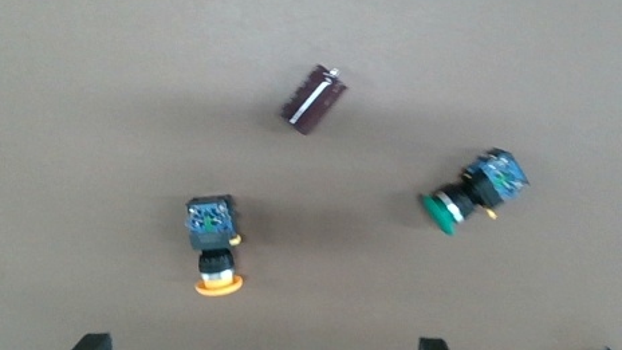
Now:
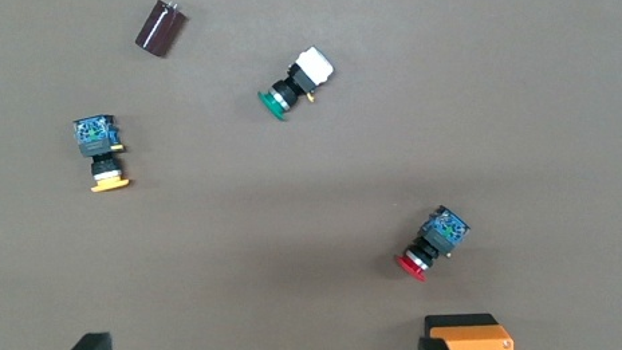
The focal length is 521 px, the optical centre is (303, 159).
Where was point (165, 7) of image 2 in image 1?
[327, 76]
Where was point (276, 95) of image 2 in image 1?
[449, 204]
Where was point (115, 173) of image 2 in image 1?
[228, 273]
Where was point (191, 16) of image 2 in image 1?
[351, 86]
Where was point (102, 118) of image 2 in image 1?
[222, 203]
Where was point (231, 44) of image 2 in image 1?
[396, 128]
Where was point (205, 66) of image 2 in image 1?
[359, 150]
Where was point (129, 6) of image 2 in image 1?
[273, 61]
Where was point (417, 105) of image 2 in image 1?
[607, 230]
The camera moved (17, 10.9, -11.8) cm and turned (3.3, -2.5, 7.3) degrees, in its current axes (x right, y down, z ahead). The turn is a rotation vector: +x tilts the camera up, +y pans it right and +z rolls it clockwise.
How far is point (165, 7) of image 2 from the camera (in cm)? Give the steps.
In image 1: (327, 76)
Lens distortion: small
Corrected for the turn = (327, 76) rotated by (-3.3, 2.5, -7.3) degrees = (341, 102)
Disparity in x = 341 - 165 = 176 px
Pixels from centre = 341 - 303 = 38 px
Depth = (focal length * move right - pixels from centre * move ahead) / disparity = (521 * 17 - 38 * (-11.8)) / 176 = (8857 - (-448.4)) / 176 = 9305.4 / 176 = 52.9 cm
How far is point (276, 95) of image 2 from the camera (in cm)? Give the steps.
In image 1: (449, 204)
Lens distortion: small
Corrected for the turn = (449, 204) rotated by (-3.3, 2.5, -7.3) degrees = (481, 214)
Disparity in x = 481 - 276 = 205 px
Pixels from centre = 481 - 303 = 178 px
Depth = (focal length * move right - pixels from centre * move ahead) / disparity = (521 * 17 - 178 * (-11.8)) / 205 = (8857 - (-2100.4)) / 205 = 10957.4 / 205 = 53.5 cm
